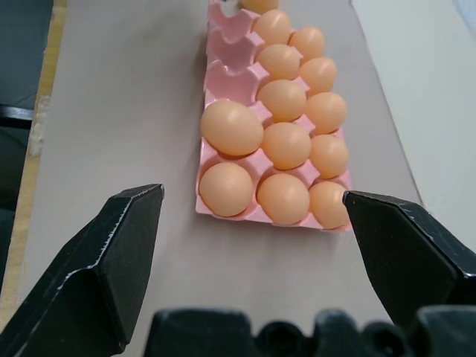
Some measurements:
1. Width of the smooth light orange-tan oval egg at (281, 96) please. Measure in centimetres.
~3.6cm
